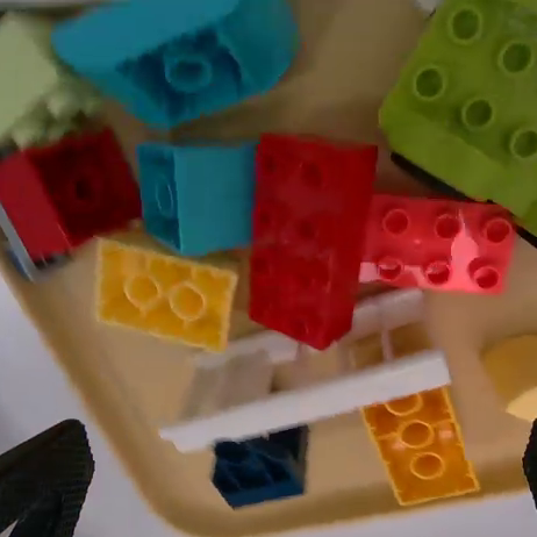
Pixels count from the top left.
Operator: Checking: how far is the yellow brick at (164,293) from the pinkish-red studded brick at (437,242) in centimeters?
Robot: Best guess: 9.3 centimeters.
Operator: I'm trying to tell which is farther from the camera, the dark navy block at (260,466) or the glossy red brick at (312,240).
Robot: That would be the dark navy block.
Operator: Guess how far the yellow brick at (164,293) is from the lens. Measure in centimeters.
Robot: That's 15.4 centimeters.
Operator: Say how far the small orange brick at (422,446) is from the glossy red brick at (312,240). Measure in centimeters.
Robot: ~9.2 centimeters
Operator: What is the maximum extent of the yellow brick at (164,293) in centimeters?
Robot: 4.7 centimeters end to end.
